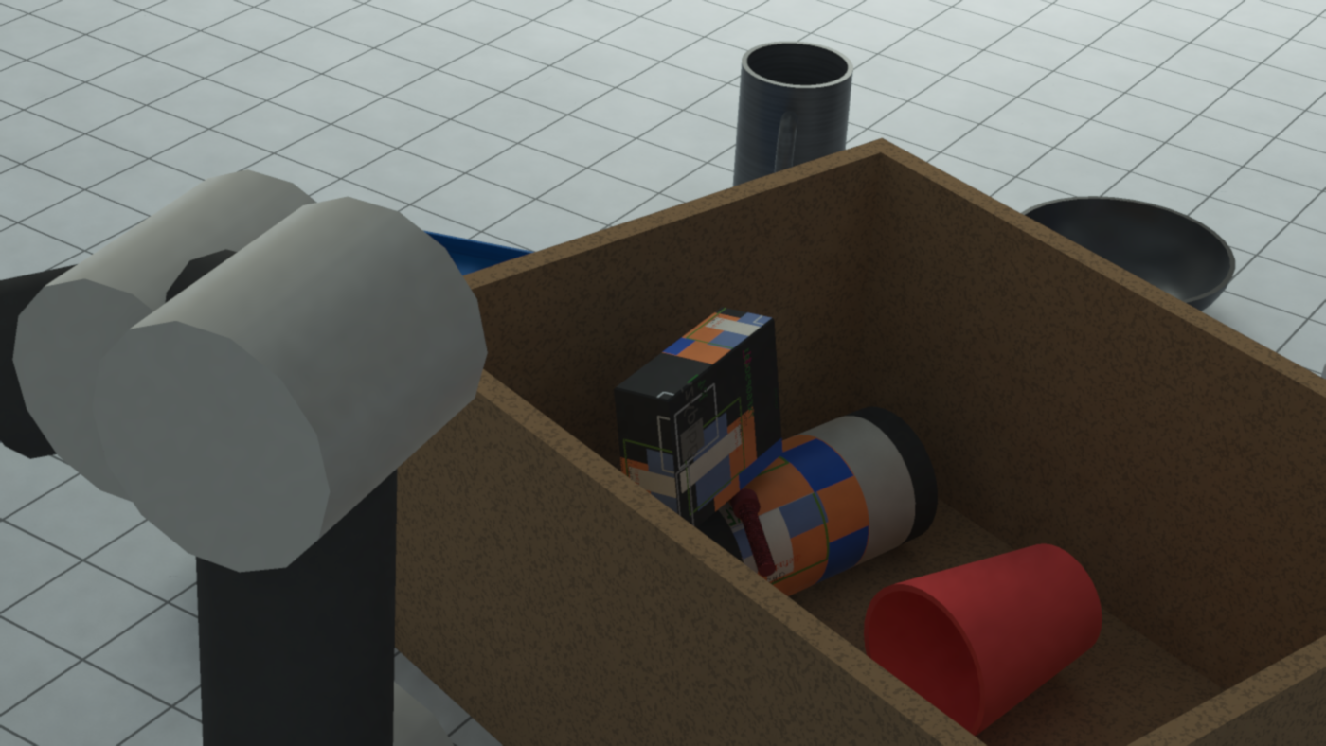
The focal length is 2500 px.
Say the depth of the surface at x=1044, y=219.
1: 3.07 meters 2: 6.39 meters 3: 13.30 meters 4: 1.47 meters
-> 4
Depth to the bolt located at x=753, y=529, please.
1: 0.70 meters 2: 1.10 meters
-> 2
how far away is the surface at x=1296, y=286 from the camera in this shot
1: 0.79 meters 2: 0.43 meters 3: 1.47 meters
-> 3
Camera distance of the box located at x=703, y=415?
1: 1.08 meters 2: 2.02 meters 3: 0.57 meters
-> 1
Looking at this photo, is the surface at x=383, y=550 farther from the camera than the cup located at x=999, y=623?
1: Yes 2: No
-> 2
